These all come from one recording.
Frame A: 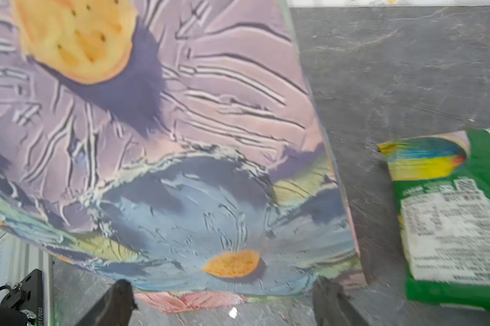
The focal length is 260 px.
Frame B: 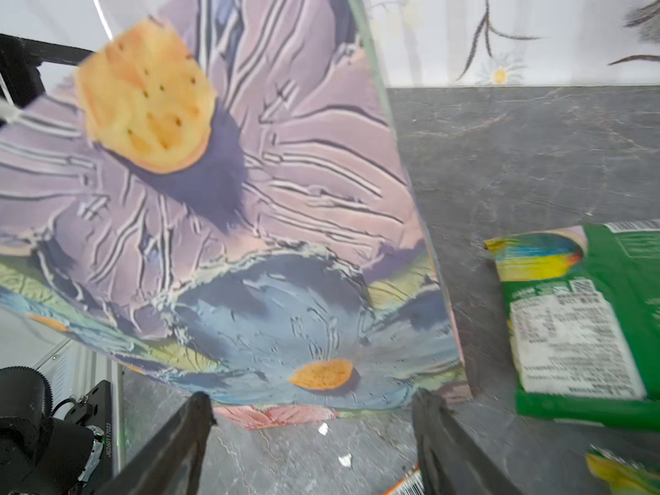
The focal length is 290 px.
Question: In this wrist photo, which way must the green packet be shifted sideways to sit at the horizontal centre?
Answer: left

